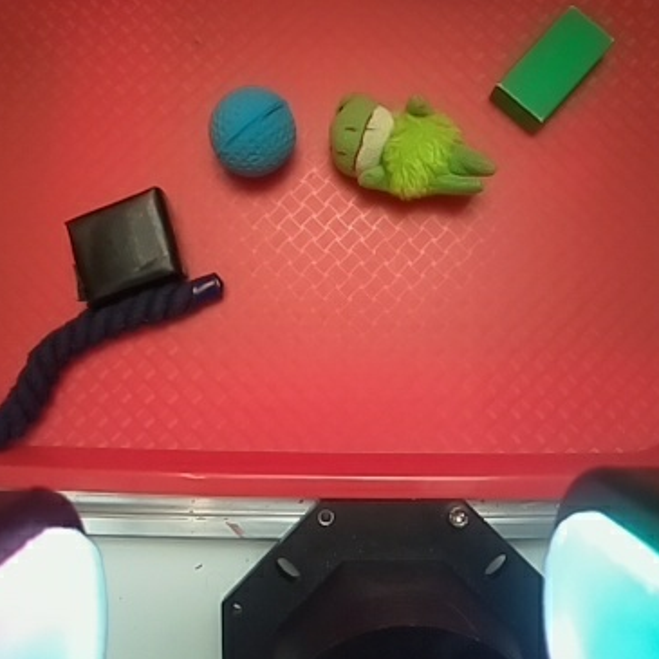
To bring the green block at pixel (553, 64) to the horizontal middle of the image, push it to the left.
In this picture, the plush toy is positioned, with respect to the green block at pixel (553, 64), to the left.
camera-frame move from the plush toy at pixel (403, 148) to the blue ball at pixel (253, 130): 2.8 in left, 0.3 in up and 0.0 in forward
